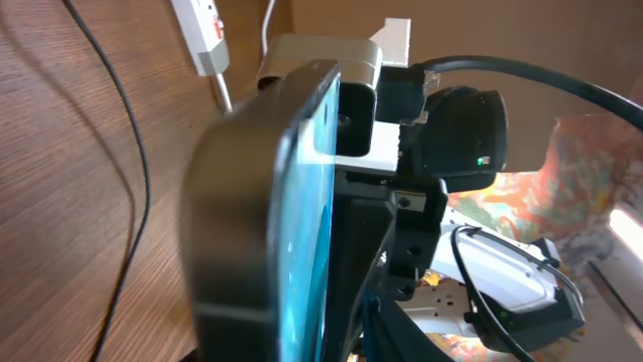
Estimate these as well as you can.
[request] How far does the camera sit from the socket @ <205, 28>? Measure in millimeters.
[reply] Its depth is about 371 mm.
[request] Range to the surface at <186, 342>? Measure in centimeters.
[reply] The surface at <186, 342> sits about 38.7 cm away.
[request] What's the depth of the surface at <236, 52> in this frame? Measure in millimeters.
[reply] Its depth is about 497 mm.
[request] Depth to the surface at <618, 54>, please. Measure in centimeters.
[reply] 72.6 cm, roughly.
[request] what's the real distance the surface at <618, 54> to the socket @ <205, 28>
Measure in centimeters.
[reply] Around 87.9 cm.
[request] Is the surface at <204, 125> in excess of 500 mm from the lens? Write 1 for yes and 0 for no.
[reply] 0
